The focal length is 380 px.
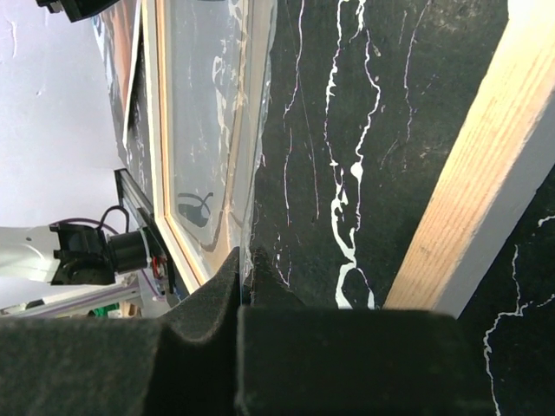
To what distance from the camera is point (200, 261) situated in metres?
0.380

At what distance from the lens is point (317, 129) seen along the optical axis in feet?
0.567

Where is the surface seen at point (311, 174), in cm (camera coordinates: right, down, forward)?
(1.7, -1.6, 18.4)

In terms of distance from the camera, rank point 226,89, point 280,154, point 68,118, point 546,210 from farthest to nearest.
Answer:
point 68,118, point 226,89, point 280,154, point 546,210

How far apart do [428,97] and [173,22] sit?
0.267 m

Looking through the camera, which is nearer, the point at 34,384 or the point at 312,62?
the point at 34,384

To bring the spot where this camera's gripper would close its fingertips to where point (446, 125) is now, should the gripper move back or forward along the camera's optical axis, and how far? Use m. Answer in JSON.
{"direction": "back", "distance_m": 0.032}

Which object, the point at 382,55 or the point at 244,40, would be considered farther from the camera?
the point at 244,40

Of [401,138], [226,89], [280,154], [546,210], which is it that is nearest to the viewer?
[546,210]

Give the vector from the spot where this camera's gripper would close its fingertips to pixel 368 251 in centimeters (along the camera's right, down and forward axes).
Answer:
(5.0, -0.1, 1.0)

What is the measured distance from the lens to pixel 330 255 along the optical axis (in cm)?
18.2

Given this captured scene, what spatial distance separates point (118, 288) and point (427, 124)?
90.4 cm

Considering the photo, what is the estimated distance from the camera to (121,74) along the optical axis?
55.3 cm

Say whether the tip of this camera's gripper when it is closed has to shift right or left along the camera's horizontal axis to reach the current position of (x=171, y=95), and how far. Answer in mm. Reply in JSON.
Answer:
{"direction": "left", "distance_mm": 91}

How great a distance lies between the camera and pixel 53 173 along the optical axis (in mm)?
762

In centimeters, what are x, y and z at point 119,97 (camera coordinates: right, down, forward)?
(-25.9, -18.1, 60.6)

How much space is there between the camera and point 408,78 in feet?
0.412

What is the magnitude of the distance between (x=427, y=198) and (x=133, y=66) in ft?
1.494

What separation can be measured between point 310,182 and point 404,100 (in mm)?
67

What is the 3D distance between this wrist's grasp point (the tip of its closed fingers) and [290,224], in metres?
0.065

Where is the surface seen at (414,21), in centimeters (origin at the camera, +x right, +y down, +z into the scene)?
(4.3, -5.9, 12.0)

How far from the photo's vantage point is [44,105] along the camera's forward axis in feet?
2.328

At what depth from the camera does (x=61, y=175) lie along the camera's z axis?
770 mm

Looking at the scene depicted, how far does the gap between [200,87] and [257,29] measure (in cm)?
10.2

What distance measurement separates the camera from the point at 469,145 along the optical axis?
3.78 inches

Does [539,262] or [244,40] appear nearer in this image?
[539,262]

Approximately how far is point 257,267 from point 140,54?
0.419 meters
